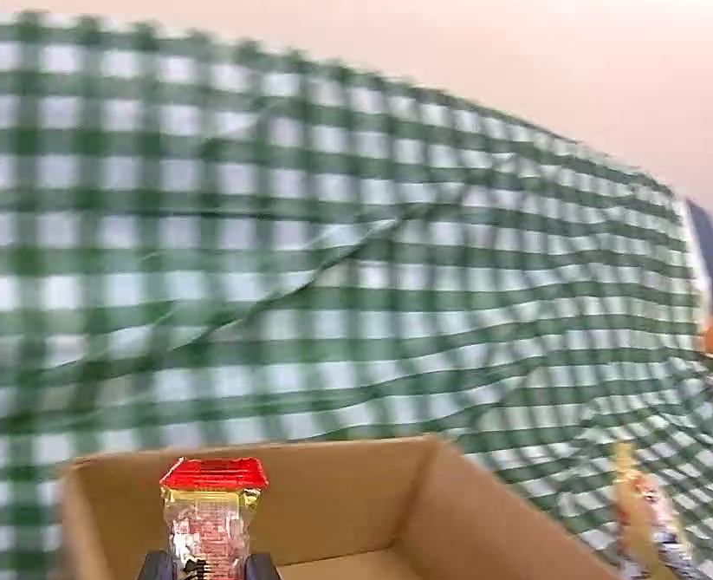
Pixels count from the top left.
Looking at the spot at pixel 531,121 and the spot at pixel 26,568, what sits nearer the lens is the spot at pixel 26,568.
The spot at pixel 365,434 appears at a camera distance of 667 mm.
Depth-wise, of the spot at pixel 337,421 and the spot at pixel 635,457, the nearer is the spot at pixel 337,421.
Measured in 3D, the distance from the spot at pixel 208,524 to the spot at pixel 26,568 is 357 mm.
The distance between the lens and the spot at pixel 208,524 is 141 mm.
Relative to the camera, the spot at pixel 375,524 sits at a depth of 490 mm.
